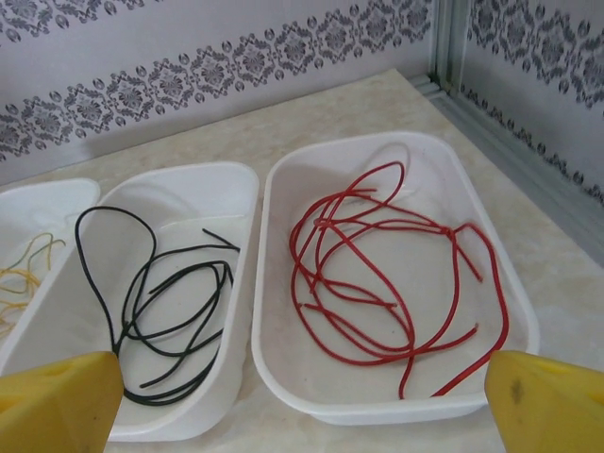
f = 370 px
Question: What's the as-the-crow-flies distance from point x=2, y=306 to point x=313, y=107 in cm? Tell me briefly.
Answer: I'd say 44.2 centimeters.

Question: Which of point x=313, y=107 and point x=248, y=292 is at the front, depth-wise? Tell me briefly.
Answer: The closer one is point x=248, y=292.

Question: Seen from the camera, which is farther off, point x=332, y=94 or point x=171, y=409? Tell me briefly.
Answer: Point x=332, y=94 is farther.

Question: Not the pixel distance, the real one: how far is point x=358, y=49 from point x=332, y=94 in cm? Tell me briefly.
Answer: 7.2 centimeters or so.

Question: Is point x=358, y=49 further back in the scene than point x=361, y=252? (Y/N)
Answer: Y

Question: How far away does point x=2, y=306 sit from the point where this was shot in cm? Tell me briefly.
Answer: About 37.3 centimeters from the camera.

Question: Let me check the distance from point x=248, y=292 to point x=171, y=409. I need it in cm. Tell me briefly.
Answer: That's roughly 10.3 centimeters.

